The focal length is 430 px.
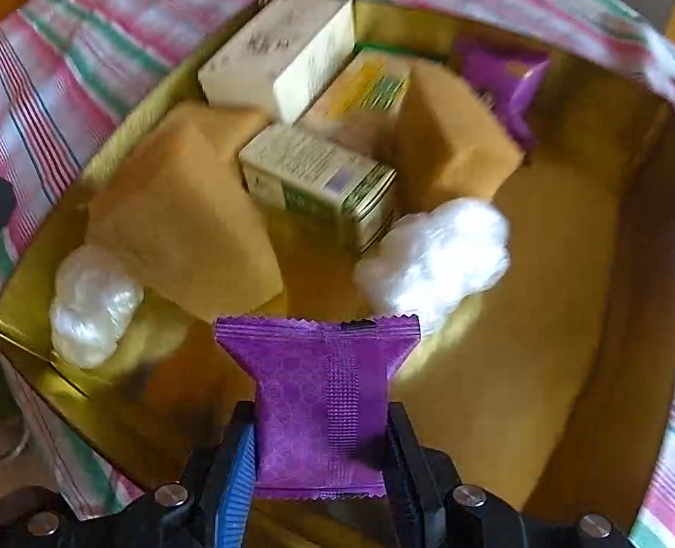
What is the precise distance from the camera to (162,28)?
0.338 meters

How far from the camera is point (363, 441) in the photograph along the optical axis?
0.343 ft

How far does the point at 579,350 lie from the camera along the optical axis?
18.0 centimetres

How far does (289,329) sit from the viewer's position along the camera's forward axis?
0.365ft

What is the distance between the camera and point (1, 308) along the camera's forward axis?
16.1cm

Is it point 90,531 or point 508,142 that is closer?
point 90,531

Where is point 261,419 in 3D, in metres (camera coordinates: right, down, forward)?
(-0.019, 0.037, 0.105)

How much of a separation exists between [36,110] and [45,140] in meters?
0.053

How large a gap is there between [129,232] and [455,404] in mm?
150

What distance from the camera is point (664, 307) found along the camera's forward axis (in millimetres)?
146

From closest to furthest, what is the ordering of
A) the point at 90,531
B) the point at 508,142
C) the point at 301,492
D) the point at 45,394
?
the point at 90,531 → the point at 301,492 → the point at 45,394 → the point at 508,142

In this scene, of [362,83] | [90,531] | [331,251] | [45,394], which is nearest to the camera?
[90,531]

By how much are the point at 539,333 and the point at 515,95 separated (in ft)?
0.421

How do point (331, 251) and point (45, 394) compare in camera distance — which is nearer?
point (45, 394)

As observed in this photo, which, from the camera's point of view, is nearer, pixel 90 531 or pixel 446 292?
pixel 90 531

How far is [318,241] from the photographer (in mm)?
216

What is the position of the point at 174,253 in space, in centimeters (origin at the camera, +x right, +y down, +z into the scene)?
(-6.1, -0.8, 15.5)

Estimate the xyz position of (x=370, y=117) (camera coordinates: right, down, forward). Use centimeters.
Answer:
(1.8, -8.5, 22.5)

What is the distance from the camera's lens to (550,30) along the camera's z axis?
0.287 metres

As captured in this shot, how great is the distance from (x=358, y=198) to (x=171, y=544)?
0.151 meters

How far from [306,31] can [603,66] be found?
0.561 ft

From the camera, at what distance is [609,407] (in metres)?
0.164

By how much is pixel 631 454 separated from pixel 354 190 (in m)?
0.159
